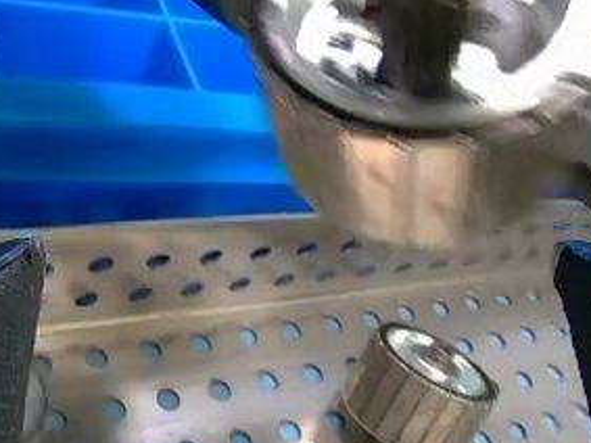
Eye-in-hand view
Say how far the ridged silver cylinder at <441, 9> is from the spot at <454, 113>. In mm, please. No need to be exact. 10 mm.
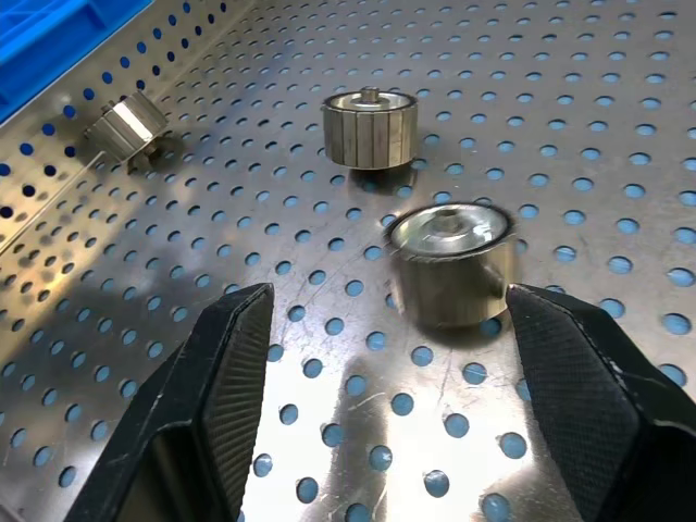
Say how far the spot at <261, 36> is from the metal roller at <452, 265>. In mm, please. No need to be exact. 252 mm.
